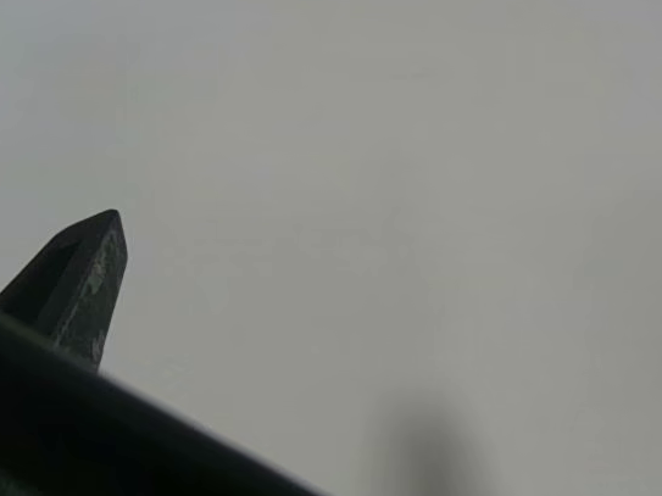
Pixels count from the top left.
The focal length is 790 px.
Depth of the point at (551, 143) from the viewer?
I'd estimate 271 millimetres.
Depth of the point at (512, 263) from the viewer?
I'd estimate 233 millimetres.
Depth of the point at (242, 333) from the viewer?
I'd estimate 220 millimetres.
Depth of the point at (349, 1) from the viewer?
I'd estimate 351 millimetres.
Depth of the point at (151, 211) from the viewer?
I'd estimate 258 millimetres.
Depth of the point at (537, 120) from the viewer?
I'd estimate 282 millimetres.
